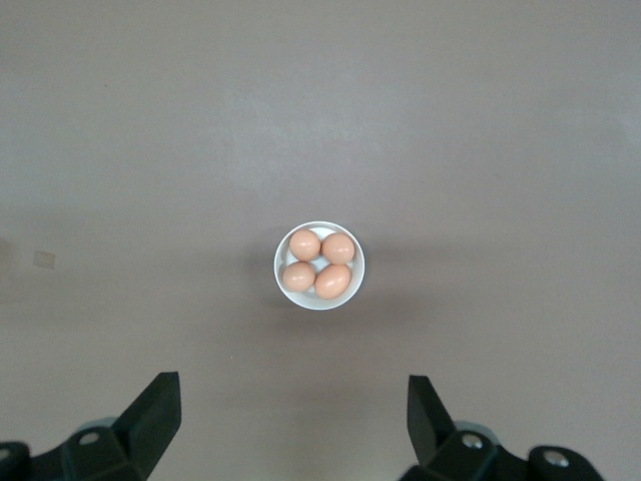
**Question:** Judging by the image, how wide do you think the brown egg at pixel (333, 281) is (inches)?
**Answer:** That'd be about 2.1 inches.

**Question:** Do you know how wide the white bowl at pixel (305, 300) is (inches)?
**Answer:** 4.7 inches wide.

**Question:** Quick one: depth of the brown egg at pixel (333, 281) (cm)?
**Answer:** Its depth is about 51.0 centimeters.

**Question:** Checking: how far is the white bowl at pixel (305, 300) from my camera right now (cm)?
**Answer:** 52.2 centimeters.

